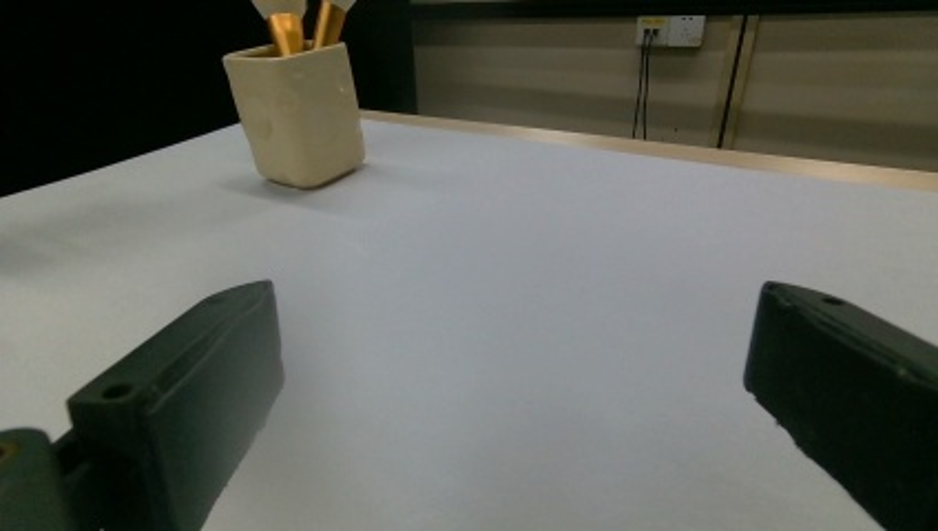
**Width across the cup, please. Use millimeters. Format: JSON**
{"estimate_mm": 98}

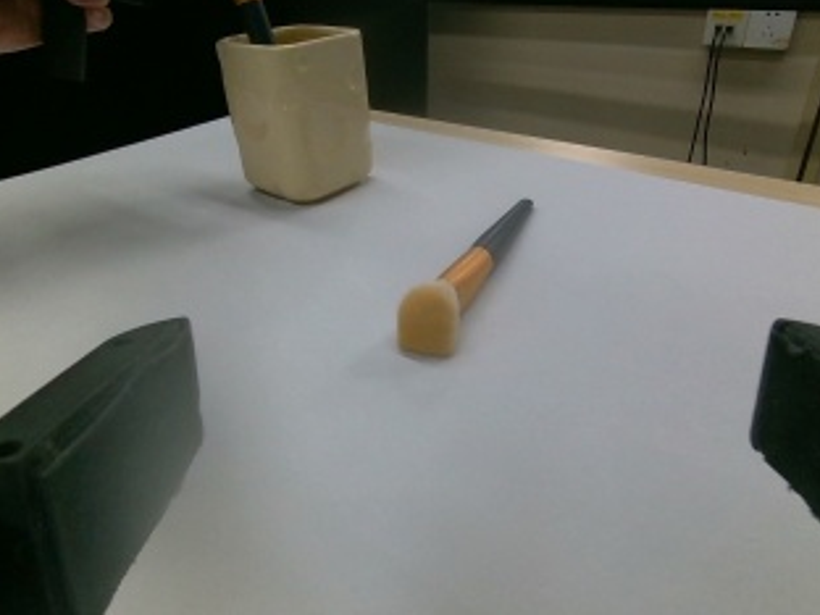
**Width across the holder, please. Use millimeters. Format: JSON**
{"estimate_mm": 93}

